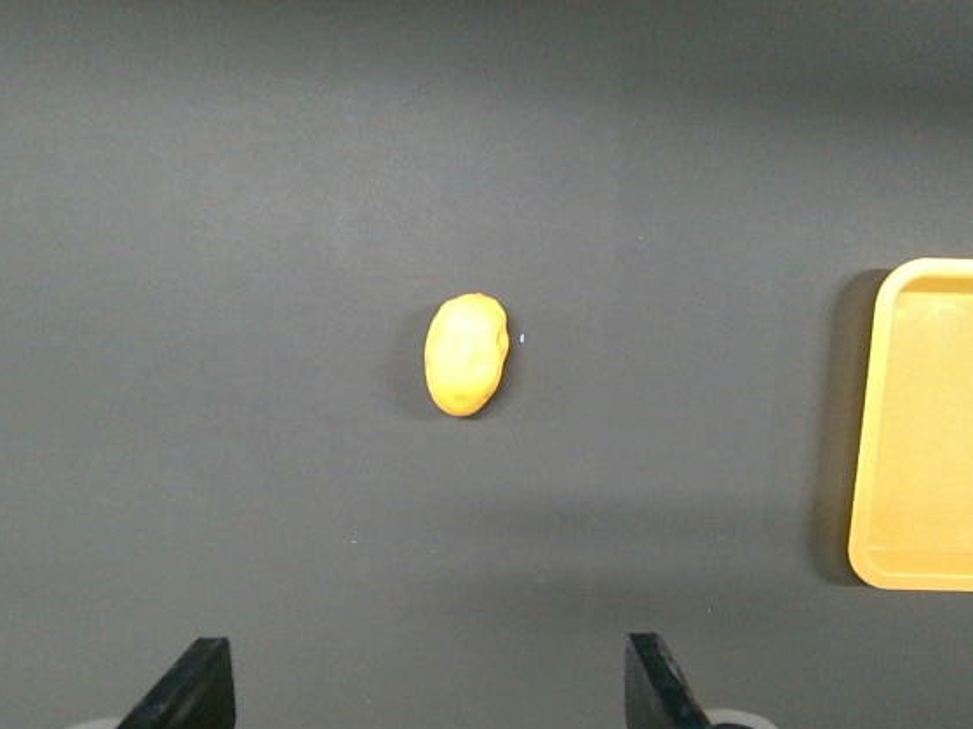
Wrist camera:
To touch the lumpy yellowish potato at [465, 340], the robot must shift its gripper 4 mm right, 95 mm up and 336 mm forward.
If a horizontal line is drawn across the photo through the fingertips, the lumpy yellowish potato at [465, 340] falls above it.
